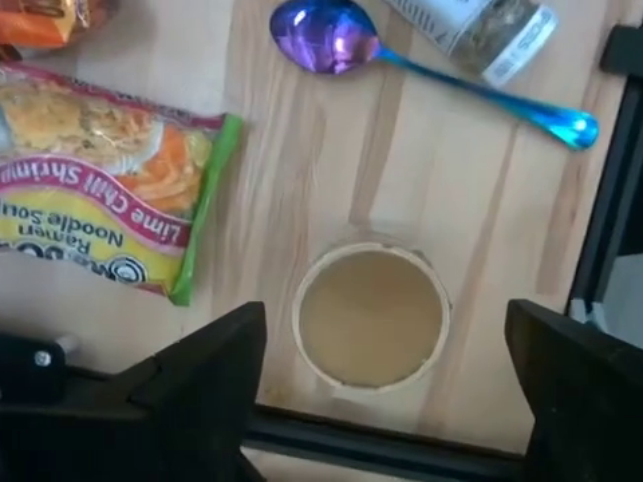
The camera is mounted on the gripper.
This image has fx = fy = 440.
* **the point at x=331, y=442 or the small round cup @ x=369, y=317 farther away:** point at x=331, y=442
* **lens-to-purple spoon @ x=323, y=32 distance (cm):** 24.0
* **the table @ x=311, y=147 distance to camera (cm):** 26.2
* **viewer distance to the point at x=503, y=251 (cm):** 25.9
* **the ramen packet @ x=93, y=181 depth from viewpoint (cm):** 23.4
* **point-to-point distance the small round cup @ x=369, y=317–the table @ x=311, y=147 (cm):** 13.5
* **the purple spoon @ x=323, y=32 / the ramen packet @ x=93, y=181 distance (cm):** 14.6
